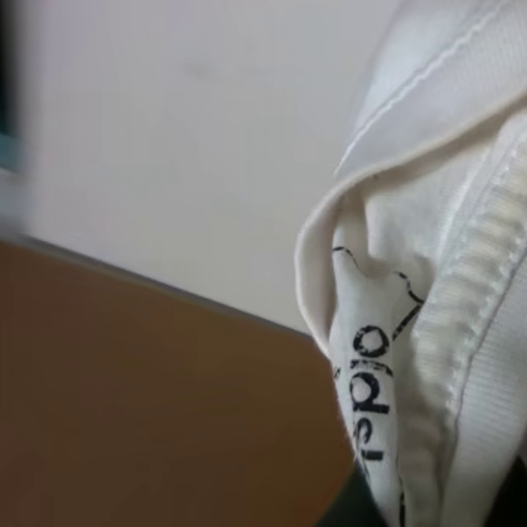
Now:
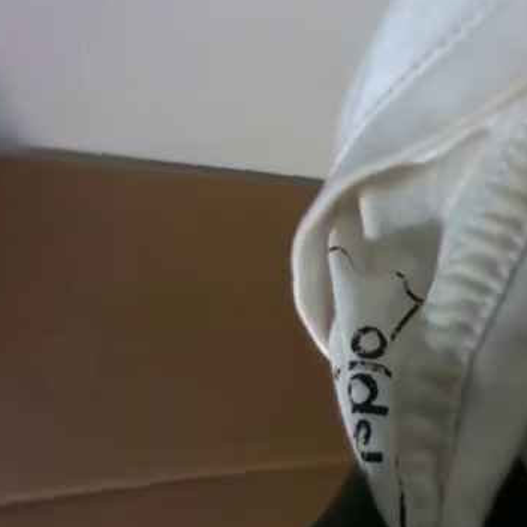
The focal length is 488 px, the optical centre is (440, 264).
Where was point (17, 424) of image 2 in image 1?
out of view
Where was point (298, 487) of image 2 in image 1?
out of view
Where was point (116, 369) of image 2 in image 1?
[35, 463]
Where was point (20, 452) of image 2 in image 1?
out of view
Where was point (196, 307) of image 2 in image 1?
[136, 417]
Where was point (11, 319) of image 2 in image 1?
out of view
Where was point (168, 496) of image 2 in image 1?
out of view
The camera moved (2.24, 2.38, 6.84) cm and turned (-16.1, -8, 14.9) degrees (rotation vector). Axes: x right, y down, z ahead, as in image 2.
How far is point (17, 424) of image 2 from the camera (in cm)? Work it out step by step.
In image 1: out of view, so can't triangulate
Depth by eye: about 27.8 cm
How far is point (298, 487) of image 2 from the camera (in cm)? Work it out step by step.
In image 1: out of view, so can't triangulate
Depth by eye: about 34.6 cm
